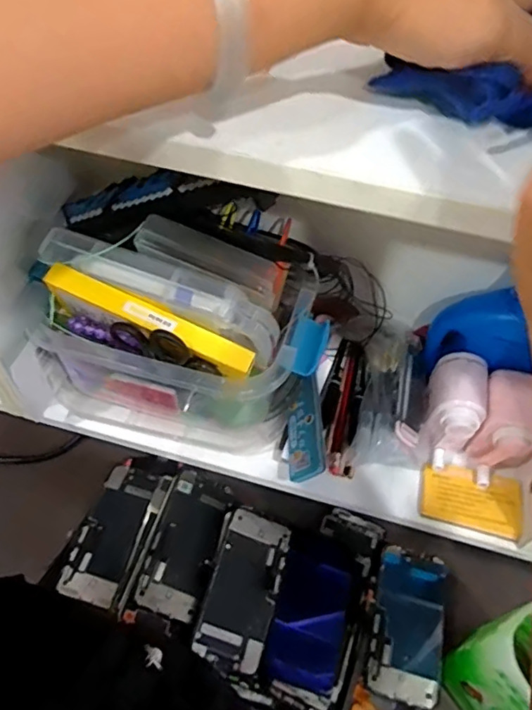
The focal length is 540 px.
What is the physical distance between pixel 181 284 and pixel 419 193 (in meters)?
0.223

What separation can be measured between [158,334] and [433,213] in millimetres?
232

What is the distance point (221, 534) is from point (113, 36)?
1.560ft

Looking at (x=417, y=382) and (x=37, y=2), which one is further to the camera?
(x=417, y=382)

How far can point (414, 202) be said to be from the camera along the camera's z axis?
0.778 ft

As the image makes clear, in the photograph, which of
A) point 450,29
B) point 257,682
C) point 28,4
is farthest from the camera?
point 257,682

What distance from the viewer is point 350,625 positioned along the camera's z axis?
0.547m

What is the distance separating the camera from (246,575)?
54.4 cm

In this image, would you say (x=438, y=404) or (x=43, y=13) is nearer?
(x=43, y=13)

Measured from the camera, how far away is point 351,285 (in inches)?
20.85

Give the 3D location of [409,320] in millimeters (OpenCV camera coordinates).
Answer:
(155, -37, 580)

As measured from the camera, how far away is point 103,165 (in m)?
0.511

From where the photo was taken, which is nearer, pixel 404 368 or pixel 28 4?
pixel 28 4

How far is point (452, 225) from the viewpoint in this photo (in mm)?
241

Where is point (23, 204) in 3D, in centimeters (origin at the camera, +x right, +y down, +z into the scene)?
(-20.1, -12.4, 44.5)

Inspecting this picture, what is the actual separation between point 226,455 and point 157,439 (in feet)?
0.231

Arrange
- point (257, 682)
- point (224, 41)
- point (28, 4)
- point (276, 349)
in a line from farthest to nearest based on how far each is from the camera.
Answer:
point (257, 682) → point (276, 349) → point (224, 41) → point (28, 4)

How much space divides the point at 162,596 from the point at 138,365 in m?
0.236

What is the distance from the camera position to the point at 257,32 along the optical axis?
0.201m

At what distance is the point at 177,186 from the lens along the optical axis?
0.412 metres

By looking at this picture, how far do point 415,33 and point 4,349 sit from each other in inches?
15.79

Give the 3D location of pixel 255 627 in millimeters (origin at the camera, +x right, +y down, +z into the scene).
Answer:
(-10, 264, 520)

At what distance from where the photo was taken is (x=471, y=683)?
18.77 inches
